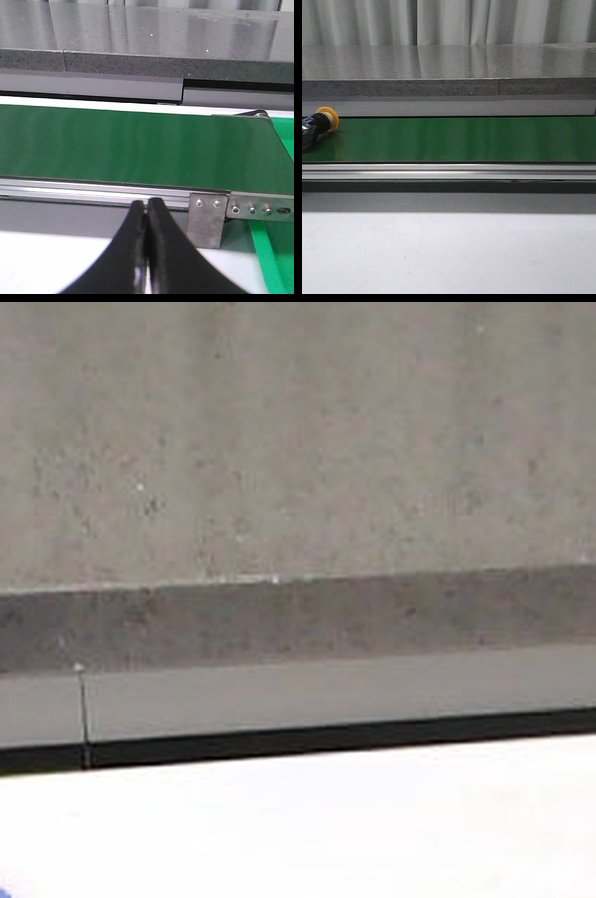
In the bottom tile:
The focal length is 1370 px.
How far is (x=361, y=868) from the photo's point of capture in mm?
549

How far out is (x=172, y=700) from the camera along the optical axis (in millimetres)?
584

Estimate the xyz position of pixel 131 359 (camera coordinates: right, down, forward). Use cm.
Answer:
(-8.7, -12.5, 72.6)

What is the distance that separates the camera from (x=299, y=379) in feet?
2.338

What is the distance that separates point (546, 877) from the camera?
1.789 ft

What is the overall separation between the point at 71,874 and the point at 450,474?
245 mm

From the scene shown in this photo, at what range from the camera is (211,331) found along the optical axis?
29.97 inches

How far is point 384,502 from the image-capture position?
60.6 centimetres

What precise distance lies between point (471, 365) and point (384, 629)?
0.720ft

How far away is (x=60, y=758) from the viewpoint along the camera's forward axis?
597 millimetres

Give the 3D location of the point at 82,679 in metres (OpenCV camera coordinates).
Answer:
(-0.089, 0.033, 0.570)

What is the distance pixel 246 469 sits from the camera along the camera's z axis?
630 mm

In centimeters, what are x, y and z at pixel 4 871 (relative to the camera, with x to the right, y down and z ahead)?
(-11.6, 10.8, 54.6)

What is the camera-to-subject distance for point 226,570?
0.556m

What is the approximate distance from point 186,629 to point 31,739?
0.088 metres

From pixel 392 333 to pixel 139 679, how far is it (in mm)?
287

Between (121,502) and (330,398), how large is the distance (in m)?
0.145
